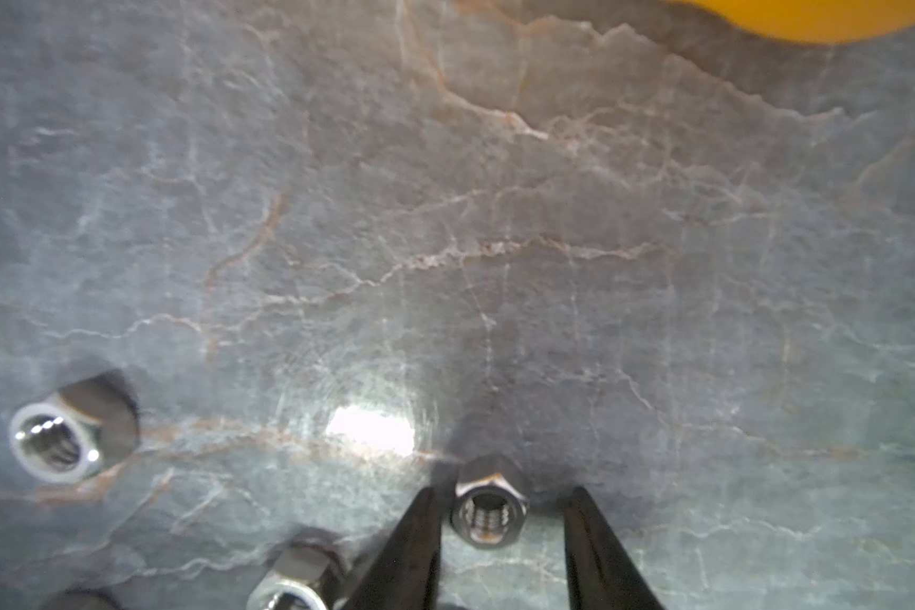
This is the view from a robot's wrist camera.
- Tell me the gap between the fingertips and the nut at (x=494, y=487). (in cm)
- about 1.0 cm
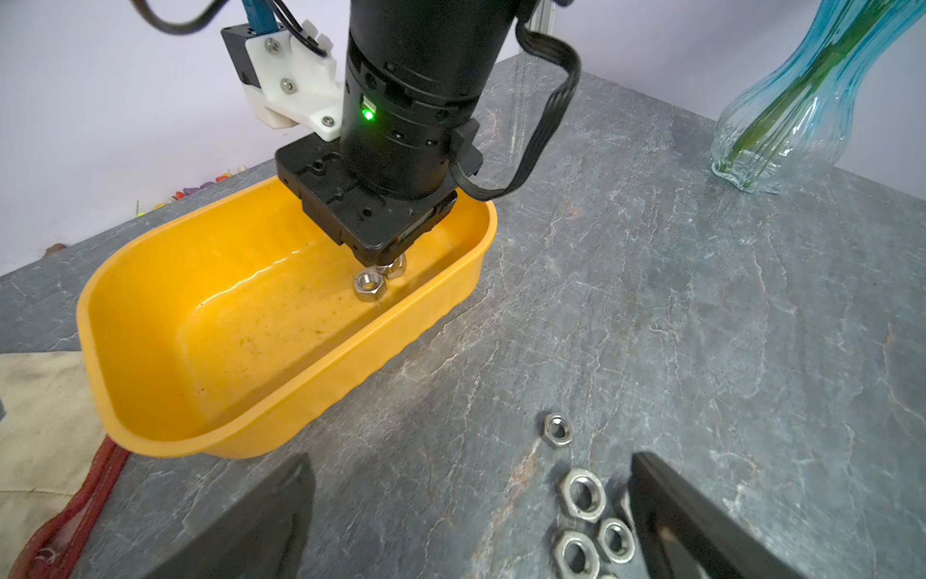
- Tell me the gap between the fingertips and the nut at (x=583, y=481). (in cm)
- about 13.4 cm
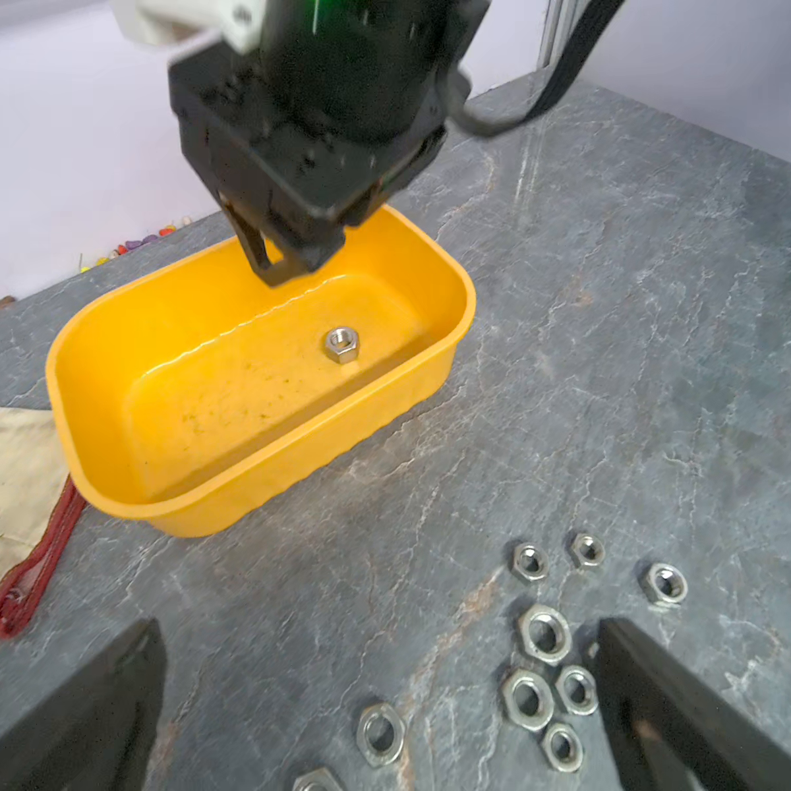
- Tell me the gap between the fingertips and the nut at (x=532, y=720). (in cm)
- about 15.7 cm
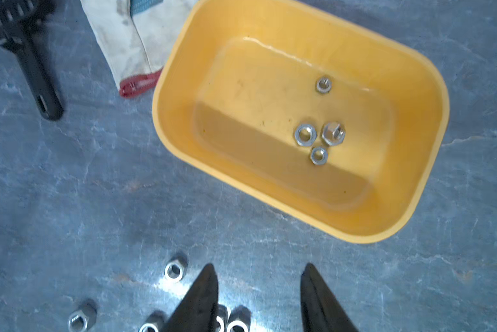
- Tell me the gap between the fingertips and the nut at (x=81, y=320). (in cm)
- about 27.7 cm
